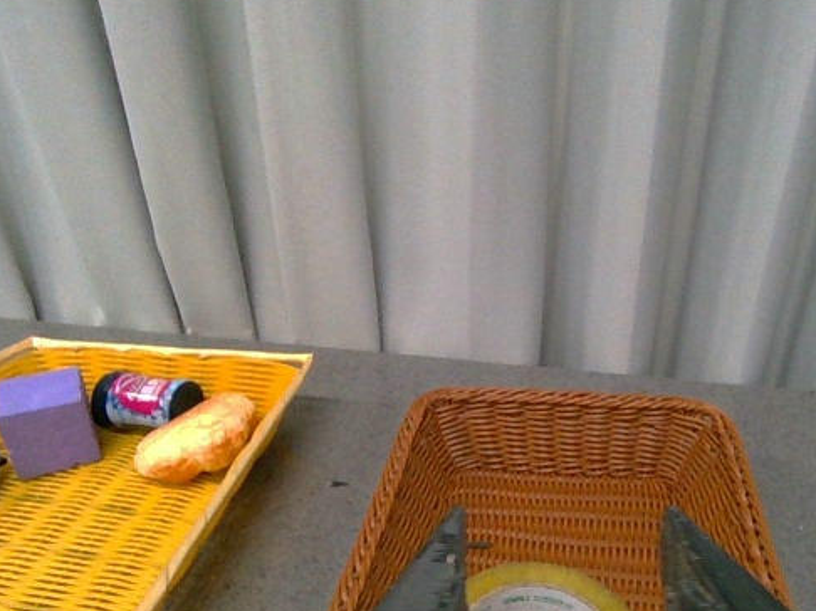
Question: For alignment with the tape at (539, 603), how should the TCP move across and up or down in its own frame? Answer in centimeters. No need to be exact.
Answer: 2 right / 23 down

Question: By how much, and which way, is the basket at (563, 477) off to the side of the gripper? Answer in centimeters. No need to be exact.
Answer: 4 right

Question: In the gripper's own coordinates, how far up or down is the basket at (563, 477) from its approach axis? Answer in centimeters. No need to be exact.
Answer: 26 down

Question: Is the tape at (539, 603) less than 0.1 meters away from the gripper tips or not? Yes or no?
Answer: no

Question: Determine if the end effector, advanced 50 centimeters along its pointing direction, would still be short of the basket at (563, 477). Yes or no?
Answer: no

